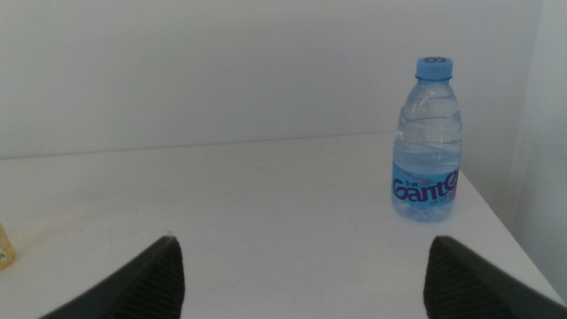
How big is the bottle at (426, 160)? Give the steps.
Physical size ≈ 16.0 cm
Opposite edges: (423, 222), (432, 57)
Size in the image = √((432 − 423)² + (222 − 57)²) = 165 px
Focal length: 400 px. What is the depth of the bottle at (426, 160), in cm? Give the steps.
Distance = focal length × physical size / size in the image = 400 × 16.0 / 165 = 38.8 cm
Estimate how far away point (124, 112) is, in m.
0.601
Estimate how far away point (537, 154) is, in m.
0.563
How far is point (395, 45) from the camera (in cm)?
55.5
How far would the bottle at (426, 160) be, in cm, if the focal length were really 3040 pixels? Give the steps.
Distance = focal length × physical size / size in the image = 3040 × 16.0 / 165 = 294.8 cm
